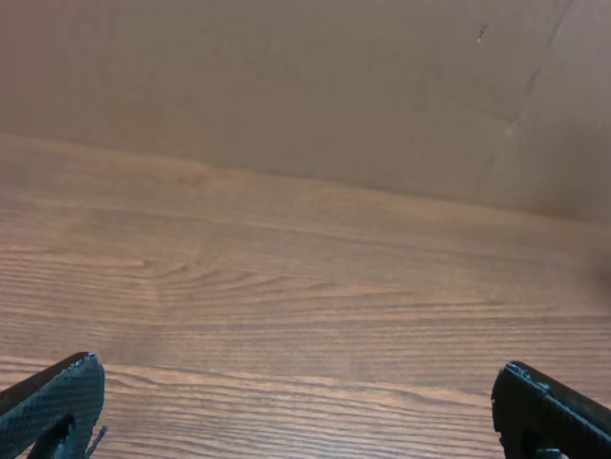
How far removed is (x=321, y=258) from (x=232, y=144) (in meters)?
0.24

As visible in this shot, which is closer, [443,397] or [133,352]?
[133,352]

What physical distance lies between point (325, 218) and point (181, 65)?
0.27 m

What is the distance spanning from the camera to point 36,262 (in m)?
0.35

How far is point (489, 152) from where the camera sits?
0.62m

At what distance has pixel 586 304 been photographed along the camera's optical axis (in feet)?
1.57

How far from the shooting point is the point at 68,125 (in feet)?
1.81

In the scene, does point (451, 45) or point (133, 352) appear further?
point (451, 45)

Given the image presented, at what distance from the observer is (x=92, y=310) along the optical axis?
12.55 inches

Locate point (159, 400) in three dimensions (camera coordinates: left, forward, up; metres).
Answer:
(0.095, 0.266, -0.111)

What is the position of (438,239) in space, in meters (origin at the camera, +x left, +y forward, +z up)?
(-0.174, 0.541, -0.013)

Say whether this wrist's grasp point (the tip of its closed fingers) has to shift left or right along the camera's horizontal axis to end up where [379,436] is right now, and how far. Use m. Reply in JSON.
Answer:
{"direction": "right", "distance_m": 0.052}

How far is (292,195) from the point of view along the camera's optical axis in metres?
0.56

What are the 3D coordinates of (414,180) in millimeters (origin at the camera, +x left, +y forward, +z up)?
(-168, 641, 76)

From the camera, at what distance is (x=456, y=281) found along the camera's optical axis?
0.46 m

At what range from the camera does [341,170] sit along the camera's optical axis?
621mm

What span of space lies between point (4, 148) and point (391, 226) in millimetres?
505

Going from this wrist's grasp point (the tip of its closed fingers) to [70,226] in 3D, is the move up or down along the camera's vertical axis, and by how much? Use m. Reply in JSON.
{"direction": "up", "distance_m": 0.037}

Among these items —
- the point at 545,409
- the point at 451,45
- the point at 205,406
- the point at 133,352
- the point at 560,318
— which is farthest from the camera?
the point at 451,45

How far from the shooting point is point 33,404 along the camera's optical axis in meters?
0.07

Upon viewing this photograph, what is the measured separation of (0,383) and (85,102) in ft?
1.30

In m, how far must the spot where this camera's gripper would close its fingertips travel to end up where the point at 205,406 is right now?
0.20

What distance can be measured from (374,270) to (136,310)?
242 mm

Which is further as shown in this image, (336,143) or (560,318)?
(336,143)

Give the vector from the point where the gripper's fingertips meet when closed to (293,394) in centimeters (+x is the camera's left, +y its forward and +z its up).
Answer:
(0.7, 19.7, -8.3)

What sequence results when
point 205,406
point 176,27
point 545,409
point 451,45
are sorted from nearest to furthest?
point 545,409 → point 205,406 → point 176,27 → point 451,45

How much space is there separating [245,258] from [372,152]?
0.935ft
